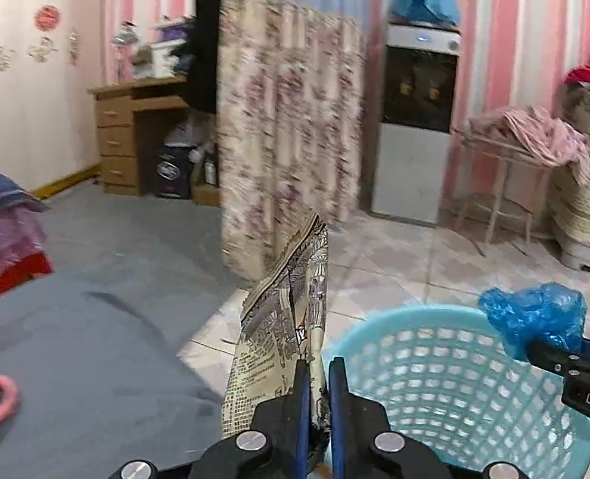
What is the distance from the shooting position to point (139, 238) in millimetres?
1676

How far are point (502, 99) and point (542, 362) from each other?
6.486ft

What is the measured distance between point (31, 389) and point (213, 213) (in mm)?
1713

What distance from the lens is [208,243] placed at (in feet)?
5.295

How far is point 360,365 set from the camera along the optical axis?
34.5cm

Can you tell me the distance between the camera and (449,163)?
193.2 centimetres

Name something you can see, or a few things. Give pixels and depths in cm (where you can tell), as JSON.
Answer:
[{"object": "light blue mesh basket", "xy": [450, 378]}, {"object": "bag", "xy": [534, 312], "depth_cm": 21.7}, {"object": "printed snack wrapper", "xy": [286, 330]}, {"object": "grey table", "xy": [111, 354], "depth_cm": 30.1}]

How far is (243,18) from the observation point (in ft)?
2.923

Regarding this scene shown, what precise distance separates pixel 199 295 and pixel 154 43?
185.3cm

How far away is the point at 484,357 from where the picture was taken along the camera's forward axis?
35.2cm

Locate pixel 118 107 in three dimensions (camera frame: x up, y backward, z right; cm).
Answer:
(84.1, -200.7, -109.5)

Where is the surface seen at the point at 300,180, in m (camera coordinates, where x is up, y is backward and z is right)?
(0.214, -1.316, 0.017)

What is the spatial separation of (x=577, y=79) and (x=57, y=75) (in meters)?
3.335

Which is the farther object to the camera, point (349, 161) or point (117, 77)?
point (117, 77)

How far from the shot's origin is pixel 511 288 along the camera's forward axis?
1.297 meters

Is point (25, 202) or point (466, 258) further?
point (466, 258)

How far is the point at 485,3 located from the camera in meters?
1.506
